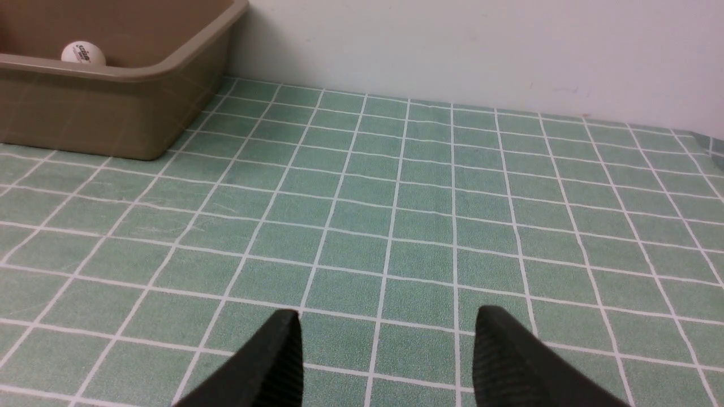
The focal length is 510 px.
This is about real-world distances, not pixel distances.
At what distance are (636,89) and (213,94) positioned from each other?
0.459 m

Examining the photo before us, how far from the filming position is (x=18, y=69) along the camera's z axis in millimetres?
360

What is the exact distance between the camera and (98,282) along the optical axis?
324 millimetres

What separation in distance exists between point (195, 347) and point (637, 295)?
292mm

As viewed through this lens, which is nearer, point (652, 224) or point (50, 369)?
point (50, 369)

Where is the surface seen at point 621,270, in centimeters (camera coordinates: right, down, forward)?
(18.3, 4.3, 38.0)

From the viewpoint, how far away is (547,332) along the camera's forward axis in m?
0.325

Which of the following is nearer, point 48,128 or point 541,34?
point 48,128

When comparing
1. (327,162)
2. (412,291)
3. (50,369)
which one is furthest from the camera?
(327,162)

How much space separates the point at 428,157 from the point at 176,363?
29.4 cm

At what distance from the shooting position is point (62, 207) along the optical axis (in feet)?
1.245

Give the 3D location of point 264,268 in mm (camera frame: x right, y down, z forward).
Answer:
(-73, 38, 348)

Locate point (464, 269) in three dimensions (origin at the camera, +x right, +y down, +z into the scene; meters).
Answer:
(0.065, 0.041, 0.364)

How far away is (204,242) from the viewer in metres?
0.363

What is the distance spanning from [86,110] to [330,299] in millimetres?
243

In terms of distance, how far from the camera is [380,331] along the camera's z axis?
0.313m

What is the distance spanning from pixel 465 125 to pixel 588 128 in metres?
0.140

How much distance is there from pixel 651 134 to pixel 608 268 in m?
0.267

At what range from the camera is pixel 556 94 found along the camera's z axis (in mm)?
579

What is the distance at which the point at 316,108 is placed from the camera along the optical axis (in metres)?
0.553

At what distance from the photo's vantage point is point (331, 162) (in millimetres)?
467

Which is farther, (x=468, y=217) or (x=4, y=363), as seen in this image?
(x=468, y=217)

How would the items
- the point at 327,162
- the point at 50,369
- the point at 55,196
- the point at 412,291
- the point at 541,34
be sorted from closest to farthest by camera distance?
the point at 50,369 → the point at 412,291 → the point at 55,196 → the point at 327,162 → the point at 541,34
